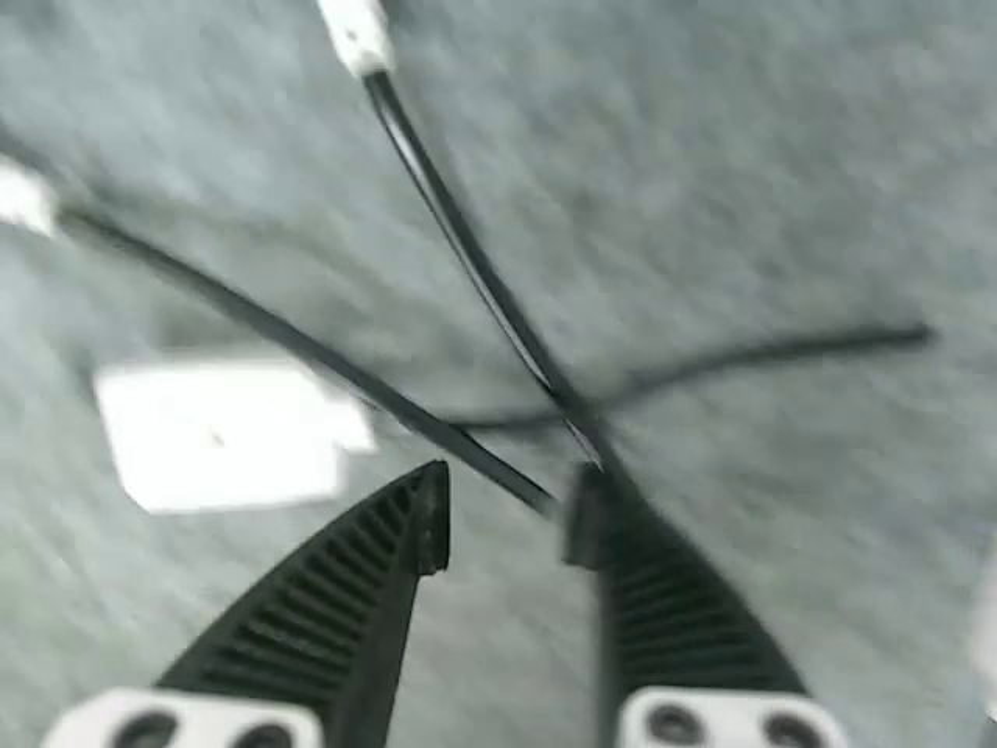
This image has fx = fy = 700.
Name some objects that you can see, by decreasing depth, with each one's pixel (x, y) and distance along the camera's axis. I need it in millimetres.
black cable: [449, 438]; 172 mm
black cable: [859, 340]; 166 mm
white plastic connector: [27, 200]; 158 mm
black cable: [452, 222]; 158 mm
white plastic connector: [187, 432]; 154 mm

